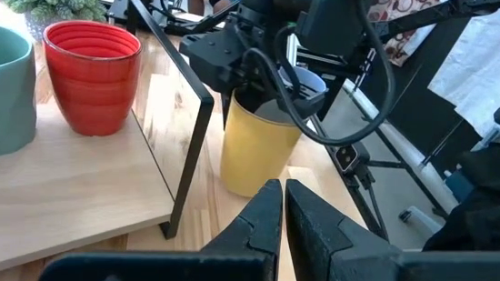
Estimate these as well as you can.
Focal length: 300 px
How far apart are the teal mug near (1, 115) and the wooden board near (64, 194) in real space, point to point?
1: 85 mm 2: 152 mm 3: 272 mm
1: 85 mm
What depth does the camera see the teal mug near (1, 115) at?
1: 434 mm 2: 252 mm
2: 252 mm
Measure longest side of the red mug near (108, 85).
1: 122 mm 2: 253 mm
1: 122 mm
What's the distance to the wooden board near (64, 194) from the camera position?
1: 86 mm 2: 475 mm 3: 152 mm 4: 269 mm
4: 269 mm
